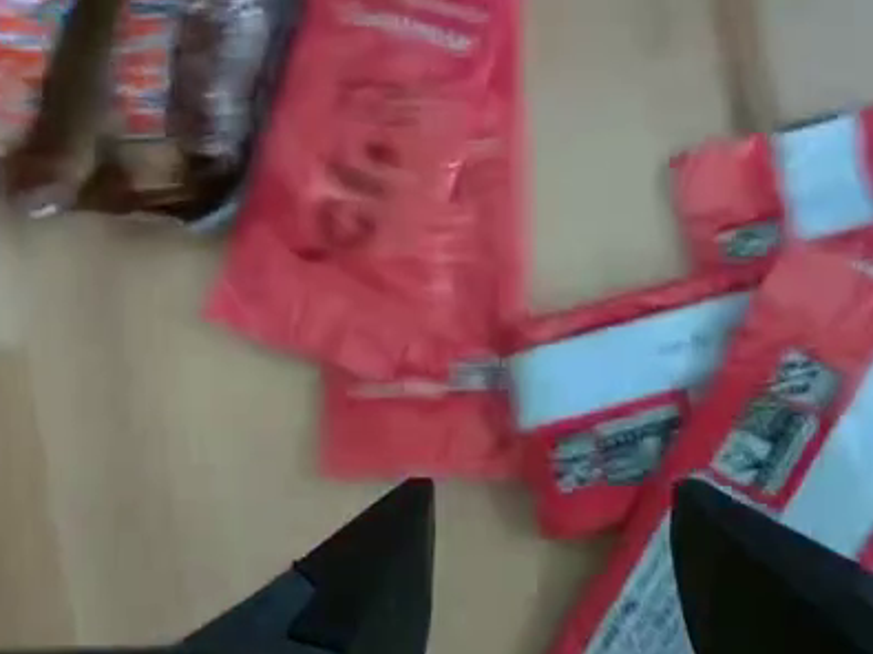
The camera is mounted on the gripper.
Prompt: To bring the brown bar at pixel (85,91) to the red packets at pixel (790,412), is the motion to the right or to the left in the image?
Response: Right

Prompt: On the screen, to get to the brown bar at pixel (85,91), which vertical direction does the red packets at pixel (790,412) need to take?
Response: Up

